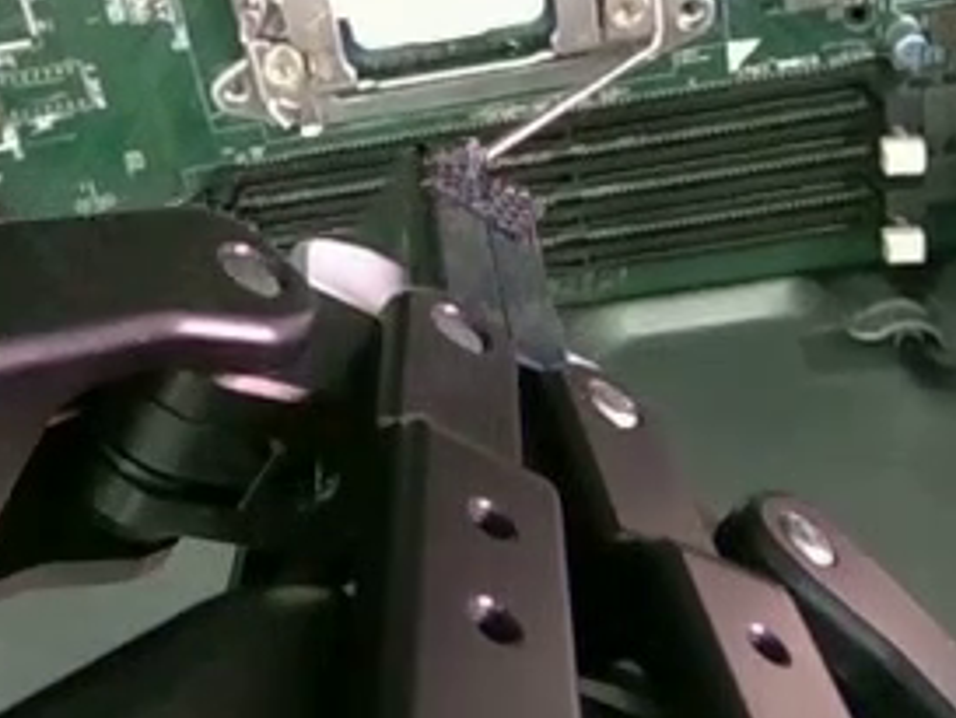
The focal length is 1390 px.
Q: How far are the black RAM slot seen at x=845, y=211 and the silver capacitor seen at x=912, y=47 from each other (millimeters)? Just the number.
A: 39
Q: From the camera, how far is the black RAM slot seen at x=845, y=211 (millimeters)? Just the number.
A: 293
